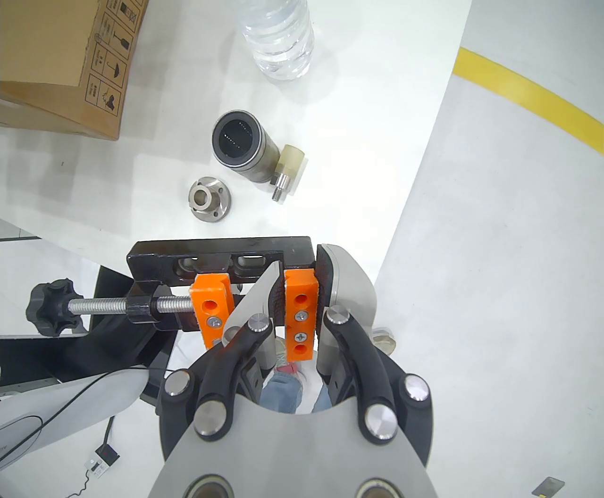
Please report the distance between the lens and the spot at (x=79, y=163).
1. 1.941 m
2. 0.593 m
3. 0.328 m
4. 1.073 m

3

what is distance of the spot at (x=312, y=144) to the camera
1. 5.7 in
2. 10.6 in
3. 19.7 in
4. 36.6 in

2

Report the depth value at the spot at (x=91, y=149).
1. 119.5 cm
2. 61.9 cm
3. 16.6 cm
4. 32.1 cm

4

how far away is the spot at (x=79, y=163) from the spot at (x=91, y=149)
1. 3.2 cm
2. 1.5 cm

1

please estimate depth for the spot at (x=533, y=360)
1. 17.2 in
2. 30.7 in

2

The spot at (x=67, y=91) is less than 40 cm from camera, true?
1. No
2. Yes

2

